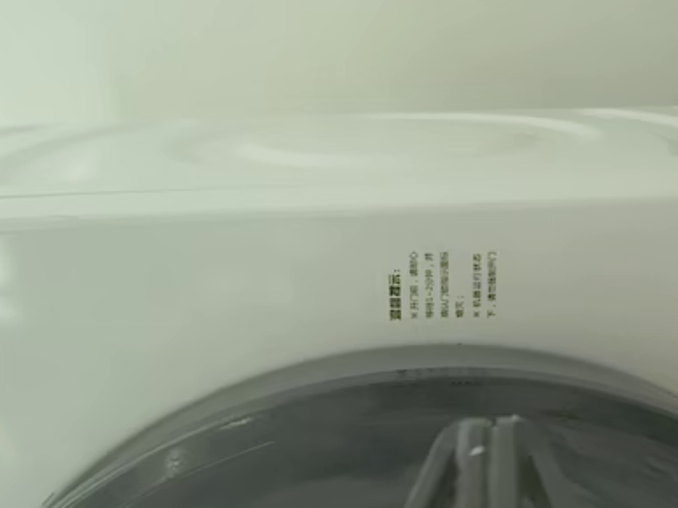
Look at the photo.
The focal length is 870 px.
(1) Distance of the spot at <163, 62> from the lens?
Solution: 995 mm from the camera.
(2) depth check: the spot at <407, 4> vs the spot at <649, 274>, which is farther
Solution: The spot at <407, 4>.
(3) Find the depth of the spot at <246, 445>.
Solution: About 376 mm.
(4) What's the length of the vector from the spot at <649, 274> to the spot at <246, 445>?
Solution: They're about 195 mm apart.
(5) Say the depth of the spot at <170, 363>.
Solution: I'd estimate 401 mm.
(6) The spot at <477, 309> — depth?
Solution: 385 mm, roughly.
(7) What's the length of the vector from the spot at <163, 62> to the spot at <407, 4>?
Solution: Straight line: 259 mm.
(8) Give an estimate of the distance between the spot at <170, 363> and the spot at <41, 277>.
Solution: I get 62 mm.
